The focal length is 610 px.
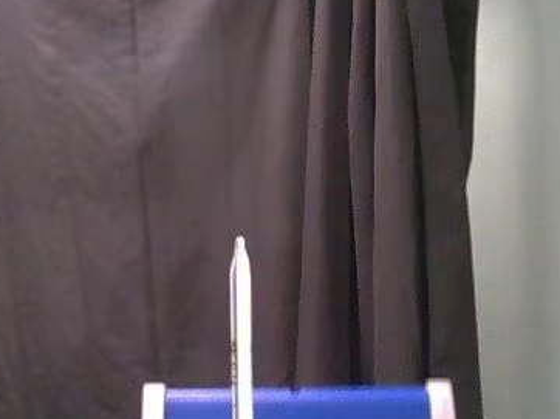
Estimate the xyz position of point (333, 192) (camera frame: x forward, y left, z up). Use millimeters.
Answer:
(1095, -91, 29)

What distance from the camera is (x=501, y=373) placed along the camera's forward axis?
51.47 inches

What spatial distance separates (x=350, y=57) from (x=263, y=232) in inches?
14.48

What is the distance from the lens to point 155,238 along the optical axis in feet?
4.205

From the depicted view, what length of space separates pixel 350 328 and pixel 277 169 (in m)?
0.337

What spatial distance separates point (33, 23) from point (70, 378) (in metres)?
0.806

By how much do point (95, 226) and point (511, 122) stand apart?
34.44 inches

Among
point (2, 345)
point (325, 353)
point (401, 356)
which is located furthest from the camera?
point (2, 345)

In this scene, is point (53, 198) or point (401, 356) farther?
point (53, 198)

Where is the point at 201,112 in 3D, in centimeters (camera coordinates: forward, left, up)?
(126.6, 16.3, 20.2)

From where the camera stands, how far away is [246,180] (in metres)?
1.245

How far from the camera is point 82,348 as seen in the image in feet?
4.321

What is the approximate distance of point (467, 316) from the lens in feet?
3.065

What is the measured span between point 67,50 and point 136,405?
79.9 cm

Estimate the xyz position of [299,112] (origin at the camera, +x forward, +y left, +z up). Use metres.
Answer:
(1.184, -0.034, 0.185)

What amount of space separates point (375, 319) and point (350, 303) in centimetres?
14.2

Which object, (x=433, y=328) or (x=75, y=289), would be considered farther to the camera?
(x=75, y=289)

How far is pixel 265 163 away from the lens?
1.225 meters

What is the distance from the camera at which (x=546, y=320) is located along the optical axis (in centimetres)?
114.4

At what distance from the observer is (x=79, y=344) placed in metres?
1.317

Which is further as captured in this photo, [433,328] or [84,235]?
[84,235]

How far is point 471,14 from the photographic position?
1094 mm

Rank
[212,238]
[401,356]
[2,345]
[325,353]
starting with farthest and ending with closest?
1. [2,345]
2. [212,238]
3. [325,353]
4. [401,356]
